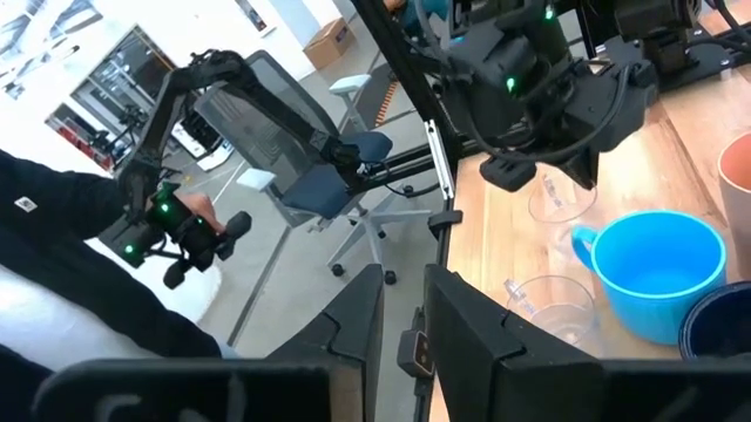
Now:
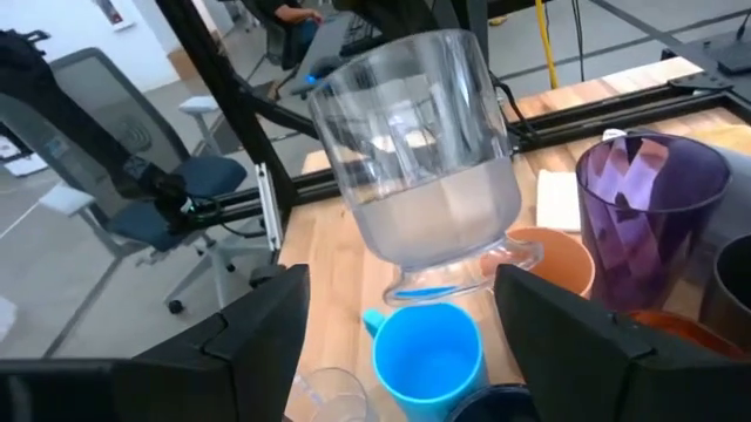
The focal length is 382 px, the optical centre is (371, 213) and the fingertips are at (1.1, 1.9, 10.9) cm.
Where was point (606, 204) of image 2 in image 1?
out of view
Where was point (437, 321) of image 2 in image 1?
[663, 231]
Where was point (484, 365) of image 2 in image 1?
[725, 268]
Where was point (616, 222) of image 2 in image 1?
out of view
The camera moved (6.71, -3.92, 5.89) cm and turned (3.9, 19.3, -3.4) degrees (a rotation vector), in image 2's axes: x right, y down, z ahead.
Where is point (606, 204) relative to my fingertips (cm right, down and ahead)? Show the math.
Same point in image 1: out of view, so can't triangulate
Estimated depth ≈ 26.0 cm
Right of the camera = (x - centre x) * depth / focal length = (606 - 371) * 26.0 / 382 = 16.0 cm
Down from the camera = (y - centre y) * depth / focal length = (204 - 213) * 26.0 / 382 = -0.6 cm
From the fingertips = (right, down, depth) - fingertips = (16.0, -0.6, 26.0) - (1.1, 1.9, 10.9) = (14.9, -2.5, 15.1) cm
Between the fingers? no
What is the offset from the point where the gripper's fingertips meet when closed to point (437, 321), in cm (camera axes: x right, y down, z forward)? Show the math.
Same point in image 1: (663, 231)
Lens distortion: small
With the camera's turn undone = (663, 231) rotated by (-3.9, -19.3, 3.4) degrees = (495, 263)
Disparity in x = 495 - 437 = 58 px
Pixels from centre = 495 - 371 = 124 px
Depth = (focal length * move right - pixels from centre * move ahead) / disparity = (382 * 6.71 - 124 * 5.89) / 58 = (2563.22 - 730.36) / 58 = 1832.86 / 58 = 31.6 cm
Right of the camera = (x - centre x) * depth / focal length = (437 - 371) * 31.6 / 382 = 5.5 cm
Down from the camera = (y - centre y) * depth / focal length = (321 - 213) * 31.6 / 382 = 8.9 cm
From the fingertips = (right, down, depth) - fingertips = (5.5, 8.9, 31.6) - (1.1, 1.9, 10.9) = (4.4, 7.0, 20.7) cm
Between the fingers? no
